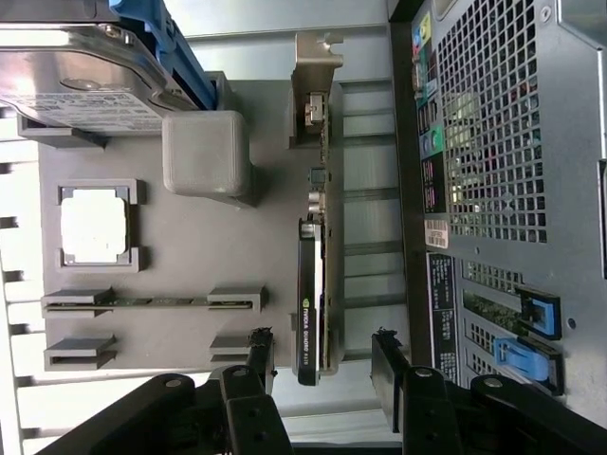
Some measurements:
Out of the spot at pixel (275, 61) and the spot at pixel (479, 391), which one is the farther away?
The spot at pixel (275, 61)
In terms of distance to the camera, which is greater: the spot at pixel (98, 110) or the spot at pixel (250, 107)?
The spot at pixel (250, 107)
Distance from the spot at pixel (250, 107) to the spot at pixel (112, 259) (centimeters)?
14.4 centimeters
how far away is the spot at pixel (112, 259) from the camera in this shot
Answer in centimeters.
25.6 centimeters
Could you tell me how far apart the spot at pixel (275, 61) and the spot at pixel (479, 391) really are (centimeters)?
25.1 centimeters
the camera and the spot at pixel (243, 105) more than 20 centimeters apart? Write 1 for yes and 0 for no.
1
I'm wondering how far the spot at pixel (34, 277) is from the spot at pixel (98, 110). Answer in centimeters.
15.7 centimeters
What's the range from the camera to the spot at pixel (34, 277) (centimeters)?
27.6 centimeters
